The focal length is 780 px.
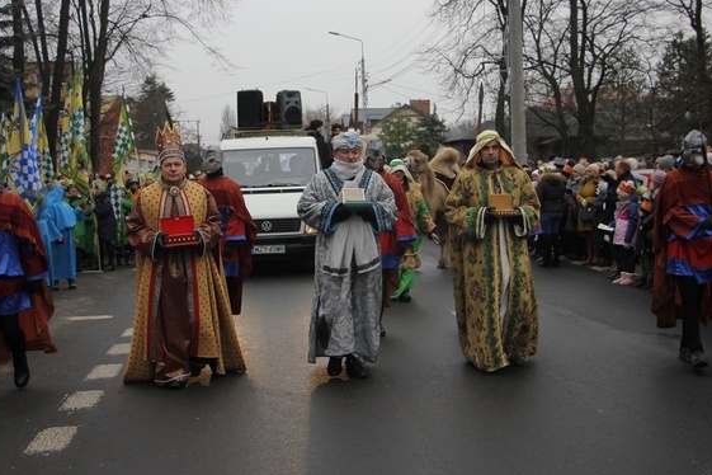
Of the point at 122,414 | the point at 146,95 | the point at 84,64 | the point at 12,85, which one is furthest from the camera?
the point at 146,95

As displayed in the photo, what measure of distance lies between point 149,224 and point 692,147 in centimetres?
448

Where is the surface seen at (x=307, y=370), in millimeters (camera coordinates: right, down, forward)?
(-415, 1138, 6669)

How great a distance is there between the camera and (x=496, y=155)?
258 inches

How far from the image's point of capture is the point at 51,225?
40.3 ft

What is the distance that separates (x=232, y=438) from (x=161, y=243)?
70.0 inches

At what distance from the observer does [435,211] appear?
11.9 meters

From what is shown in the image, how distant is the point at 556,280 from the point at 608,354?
5.28m

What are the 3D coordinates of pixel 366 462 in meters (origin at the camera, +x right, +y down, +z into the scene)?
(0.06, 1.29, 4.45)

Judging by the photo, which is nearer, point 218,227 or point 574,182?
point 218,227

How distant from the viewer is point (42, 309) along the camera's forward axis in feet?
20.3

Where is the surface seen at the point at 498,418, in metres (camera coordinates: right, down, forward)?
(0.94, 1.20, 5.19)

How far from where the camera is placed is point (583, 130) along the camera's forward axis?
29036 mm

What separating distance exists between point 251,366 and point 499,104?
23924 mm

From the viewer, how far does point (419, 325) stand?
8561mm

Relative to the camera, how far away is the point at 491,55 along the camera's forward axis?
30.1 m

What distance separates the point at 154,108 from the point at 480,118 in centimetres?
5626

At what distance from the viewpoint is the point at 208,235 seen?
20.0ft

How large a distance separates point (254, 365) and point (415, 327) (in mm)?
2237

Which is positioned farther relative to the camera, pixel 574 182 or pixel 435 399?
pixel 574 182

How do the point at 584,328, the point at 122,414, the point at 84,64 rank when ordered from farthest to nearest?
the point at 84,64 → the point at 584,328 → the point at 122,414

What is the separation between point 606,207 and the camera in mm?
12918

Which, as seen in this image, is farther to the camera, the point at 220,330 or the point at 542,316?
the point at 542,316
